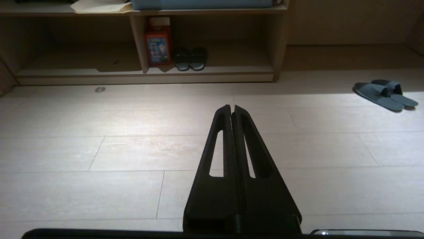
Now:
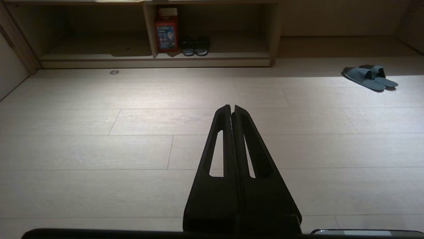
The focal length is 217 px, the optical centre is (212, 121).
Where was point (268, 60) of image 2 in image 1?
[271, 75]
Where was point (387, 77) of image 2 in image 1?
[404, 94]
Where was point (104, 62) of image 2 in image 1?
[88, 78]
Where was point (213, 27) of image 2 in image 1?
[210, 36]
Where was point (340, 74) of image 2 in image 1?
[352, 90]
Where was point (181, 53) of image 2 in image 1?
[175, 67]
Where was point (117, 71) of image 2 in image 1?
[103, 88]
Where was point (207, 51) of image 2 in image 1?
[204, 65]
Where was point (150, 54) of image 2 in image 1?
[140, 69]
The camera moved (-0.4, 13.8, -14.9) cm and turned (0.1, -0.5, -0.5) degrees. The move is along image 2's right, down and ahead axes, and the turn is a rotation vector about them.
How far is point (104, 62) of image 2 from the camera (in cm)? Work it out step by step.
Same point in image 1: (88, 78)
Lens distortion: small
Without the rotation = (88, 78) rotated by (-0.1, 0.5, 0.5) degrees = (91, 78)
Parallax in y = 78 - 62 = 16 px
Pixels from centre = 78 - 121 = -43 px
Depth = (focal length · move down - pixels from centre · move ahead) / parallax = (217 · 13.8 - (-43) · (-14.9)) / 16 = (2994.6 - 640.7) / 16 = 2353.9 / 16 = 147.1 cm
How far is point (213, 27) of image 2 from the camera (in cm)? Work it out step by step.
Same point in image 1: (210, 36)
Lens distortion: small
Without the rotation = (210, 36) rotated by (-0.1, 0.5, 0.5) degrees = (213, 36)
Parallax in y = 36 - 27 = 9 px, too small to triangulate
Depth ≈ 181.2 cm
